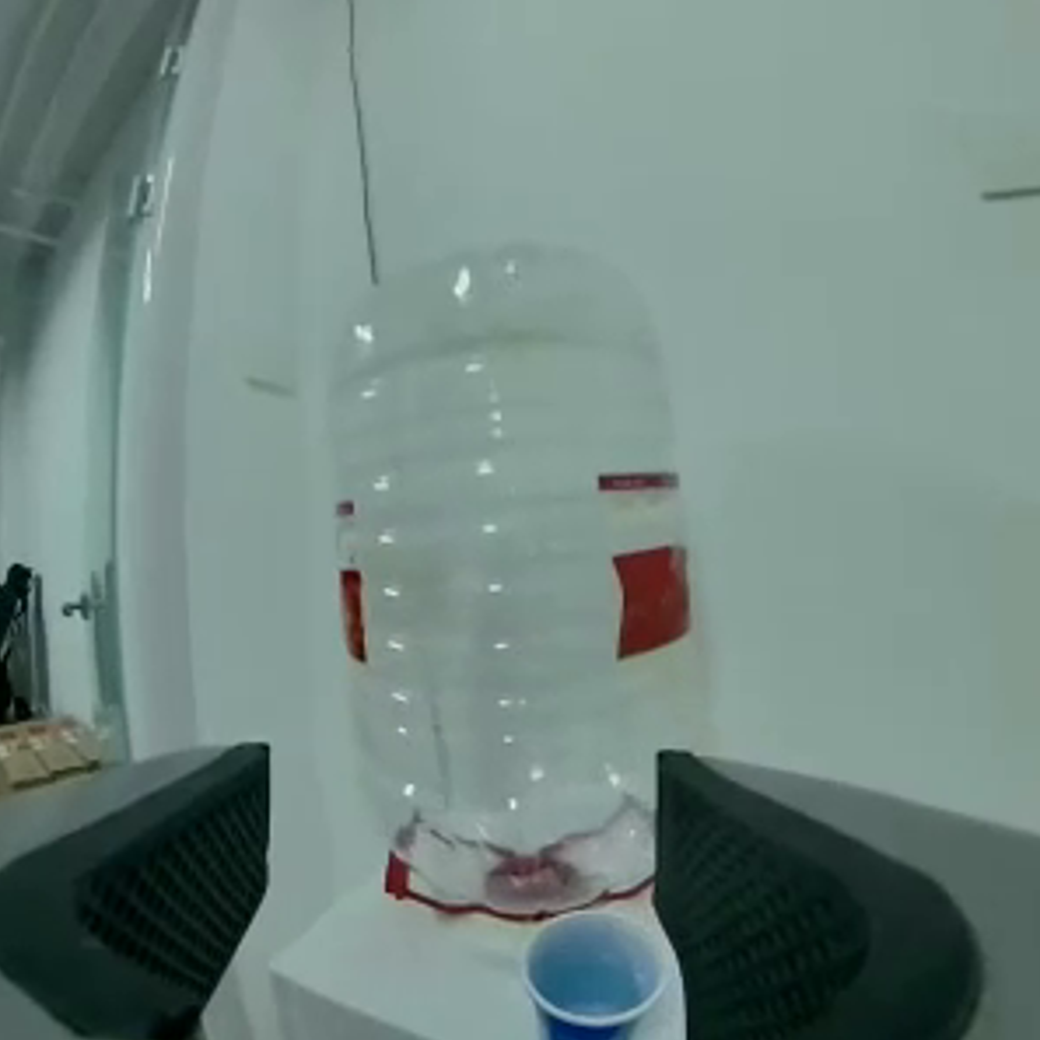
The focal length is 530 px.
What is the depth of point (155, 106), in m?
0.785
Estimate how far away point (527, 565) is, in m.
0.268
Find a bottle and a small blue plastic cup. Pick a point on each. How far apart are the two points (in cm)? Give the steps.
Bottle: at (509, 523), depth ≈ 27.1 cm
Small blue plastic cup: at (590, 964), depth ≈ 23.1 cm
Offset in the image plane ≈ 24.8 cm
Depth offset = 27.1 - 23.1 = 4.0 cm
Distance = √(offset in the image plane² + depth offset²) = √(24.8² + 4.0²) = 25.1 cm
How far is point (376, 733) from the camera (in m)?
0.311
